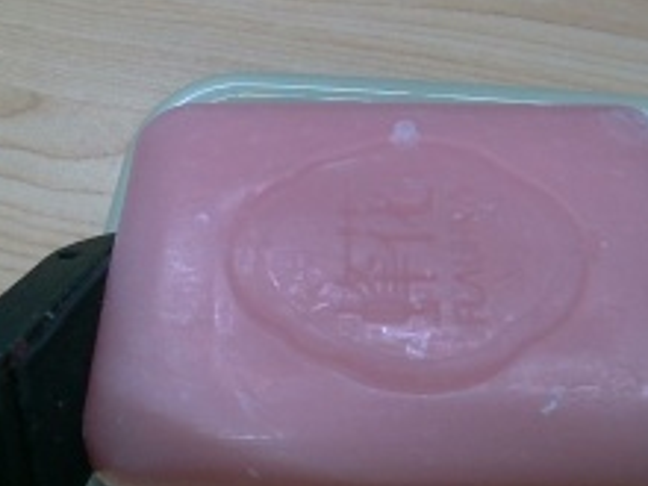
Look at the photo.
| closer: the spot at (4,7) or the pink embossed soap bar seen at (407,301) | The pink embossed soap bar seen at (407,301) |
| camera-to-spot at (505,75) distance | 15.2 cm |
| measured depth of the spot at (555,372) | 6.8 cm |
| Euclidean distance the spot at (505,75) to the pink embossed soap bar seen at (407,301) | 9.9 cm |
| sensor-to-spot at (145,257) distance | 7.8 cm |
